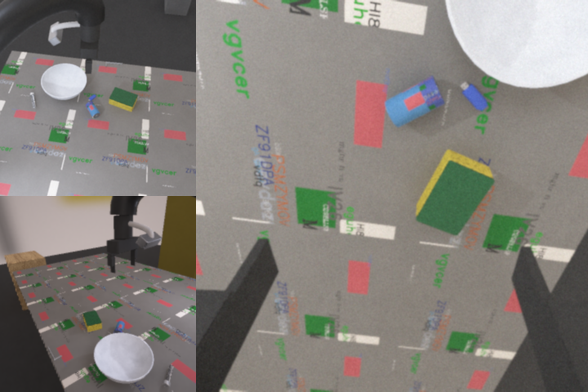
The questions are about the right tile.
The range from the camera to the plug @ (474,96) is 34.7 centimetres.
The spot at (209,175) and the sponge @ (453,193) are 33.9 centimetres apart.
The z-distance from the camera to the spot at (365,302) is 57.0 centimetres.
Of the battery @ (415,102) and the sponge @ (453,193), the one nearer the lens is the battery.
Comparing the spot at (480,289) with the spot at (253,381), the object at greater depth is the spot at (253,381).
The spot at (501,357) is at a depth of 63.5 centimetres.
